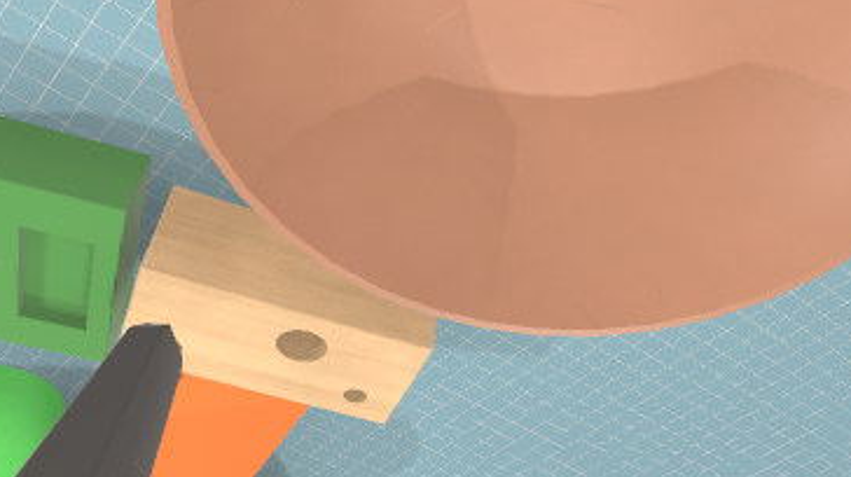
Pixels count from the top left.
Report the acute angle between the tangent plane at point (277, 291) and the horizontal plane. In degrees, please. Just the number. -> 89
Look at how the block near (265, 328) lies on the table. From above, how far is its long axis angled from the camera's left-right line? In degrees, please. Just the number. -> 21
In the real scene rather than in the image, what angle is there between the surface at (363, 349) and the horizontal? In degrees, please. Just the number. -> 0
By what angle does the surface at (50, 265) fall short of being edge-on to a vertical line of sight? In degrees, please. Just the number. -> 90
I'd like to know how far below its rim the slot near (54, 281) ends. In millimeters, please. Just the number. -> 5
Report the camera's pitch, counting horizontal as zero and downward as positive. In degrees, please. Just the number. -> 44
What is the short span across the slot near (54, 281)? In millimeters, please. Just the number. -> 21
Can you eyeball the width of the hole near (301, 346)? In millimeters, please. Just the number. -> 15
